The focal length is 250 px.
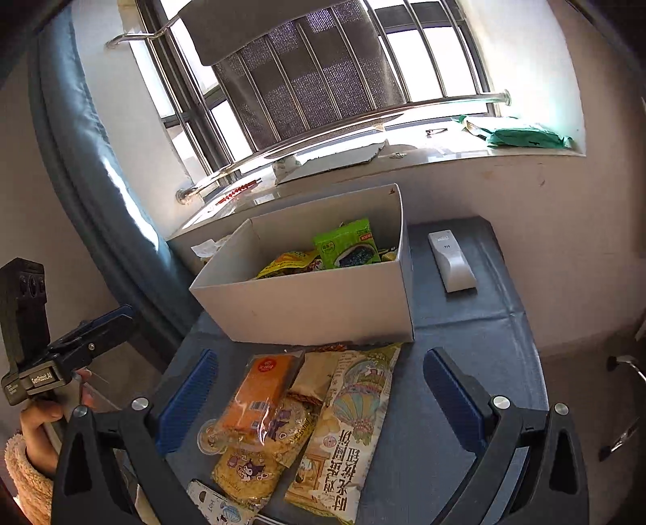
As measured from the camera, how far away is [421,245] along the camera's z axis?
1.324 feet

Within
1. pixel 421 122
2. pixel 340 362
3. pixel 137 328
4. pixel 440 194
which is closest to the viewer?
pixel 137 328

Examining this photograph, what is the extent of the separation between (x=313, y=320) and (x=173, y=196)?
83.0 centimetres

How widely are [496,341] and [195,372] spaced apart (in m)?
0.284

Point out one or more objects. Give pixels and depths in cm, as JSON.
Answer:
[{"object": "yellow noodle packet", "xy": [246, 477], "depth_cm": 18.4}, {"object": "white cardboard box", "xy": [315, 307], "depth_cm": 26.8}]

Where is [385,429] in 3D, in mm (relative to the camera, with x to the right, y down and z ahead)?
(65, 146, 205)

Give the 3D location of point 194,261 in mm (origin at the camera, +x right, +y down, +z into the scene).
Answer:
(-401, -58, 737)

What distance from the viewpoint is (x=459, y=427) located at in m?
0.066

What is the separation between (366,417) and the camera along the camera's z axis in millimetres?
192

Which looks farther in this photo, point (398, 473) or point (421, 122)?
point (421, 122)

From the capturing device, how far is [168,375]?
37.5 cm

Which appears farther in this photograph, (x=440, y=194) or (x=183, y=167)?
(x=183, y=167)

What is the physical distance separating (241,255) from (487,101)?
2.931 feet

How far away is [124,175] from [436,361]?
0.854 m

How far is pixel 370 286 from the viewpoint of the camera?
230mm

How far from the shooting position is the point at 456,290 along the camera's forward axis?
0.299 meters

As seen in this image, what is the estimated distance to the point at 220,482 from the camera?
185 millimetres

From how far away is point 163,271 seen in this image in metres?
0.652
